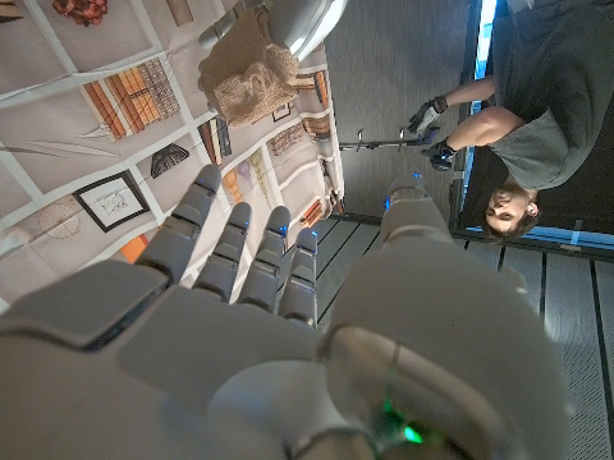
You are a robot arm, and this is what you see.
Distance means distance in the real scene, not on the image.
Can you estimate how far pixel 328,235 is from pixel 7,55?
Just about 2093 millimeters.
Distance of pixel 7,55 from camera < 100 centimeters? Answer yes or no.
Yes.
